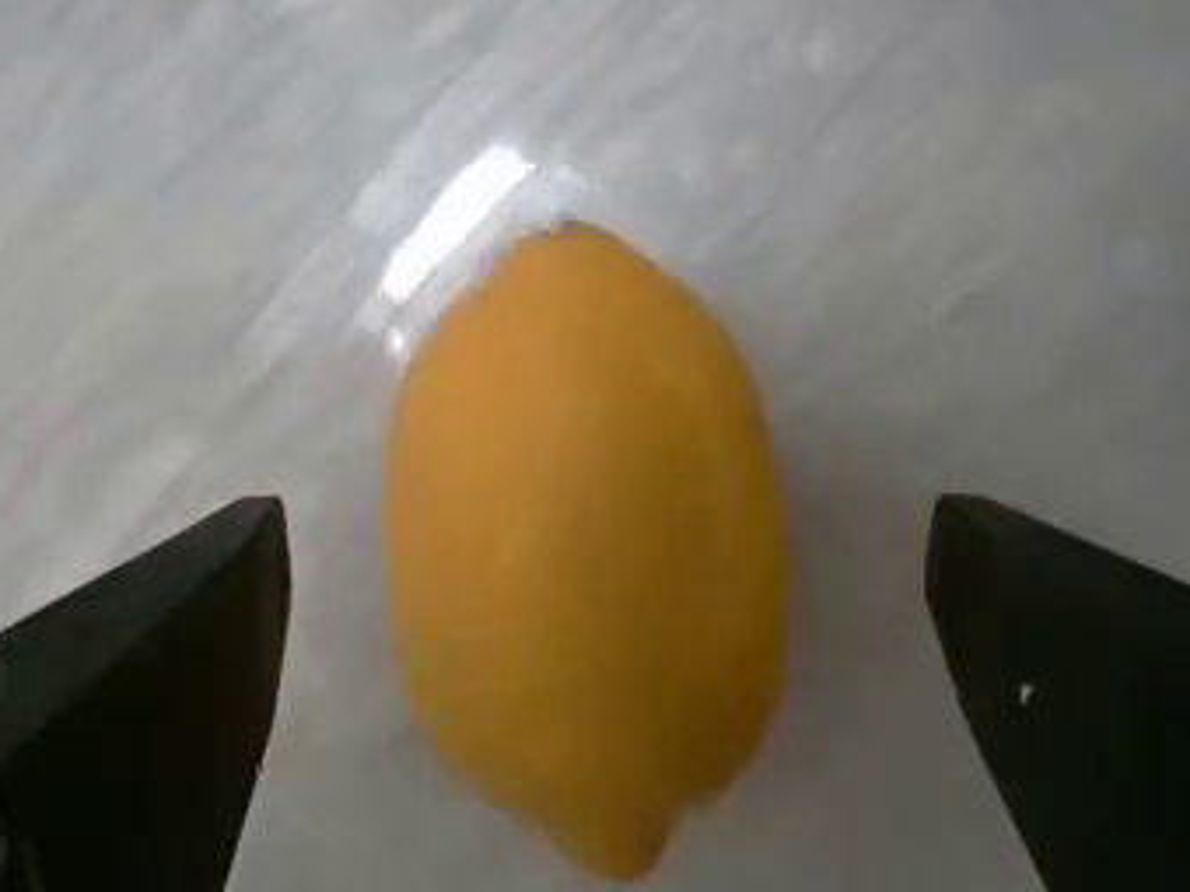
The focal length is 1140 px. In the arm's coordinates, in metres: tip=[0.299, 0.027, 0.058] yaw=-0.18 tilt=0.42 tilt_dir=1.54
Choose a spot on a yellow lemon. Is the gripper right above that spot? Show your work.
Yellow lemon: at (582, 487)
Going straight down, the gripper lands at: (607, 541)
Error right in the picture ≈ -0.003 m
Error up in the picture ≈ 0.007 m
Picture right, in the arm's axes = (cos(yaw), sin(yaw)) = (cos(-0.18), sin(-0.18)) = (0.984, -0.179)
Picture up, in the arm's axes = (-sin(yaw), cos(yaw)) = (0.179, 0.984)
Move = error right × picture right + error up × picture up = -0.003 × (0.984, -0.179) + 0.007 × (0.179, 0.984) = (-0.002, 0.007) m
Target = tip + move = (0.299, 0.027) + (-0.002, 0.007) = (0.297, 0.034) m
Length of the move = √((-0.002)² + 0.007²) = 0.007 m
Lined up (within 0.02 m)? 0.007 < 0.02, so yes
